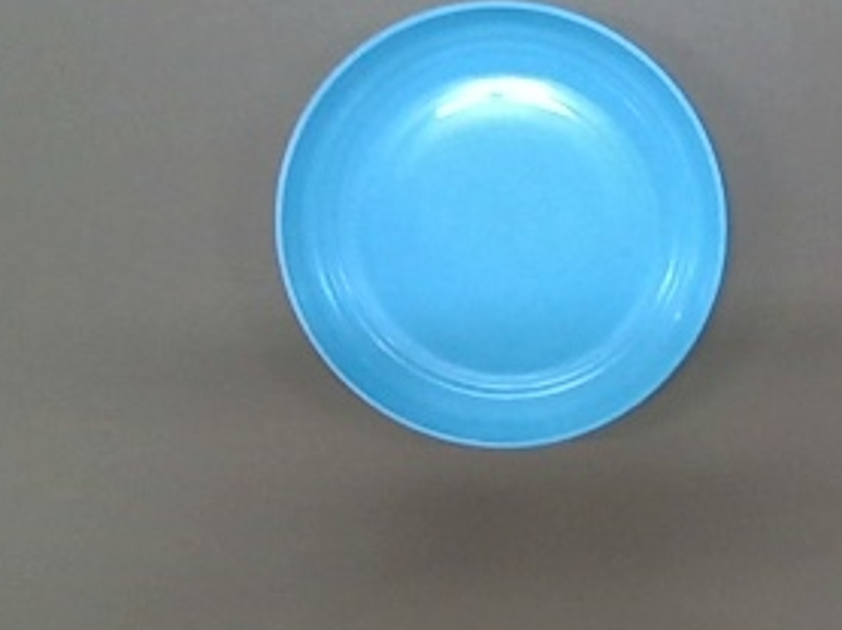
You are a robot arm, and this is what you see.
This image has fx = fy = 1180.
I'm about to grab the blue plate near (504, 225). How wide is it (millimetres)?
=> Approximately 200 mm.
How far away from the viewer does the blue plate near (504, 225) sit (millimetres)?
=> Approximately 534 mm.
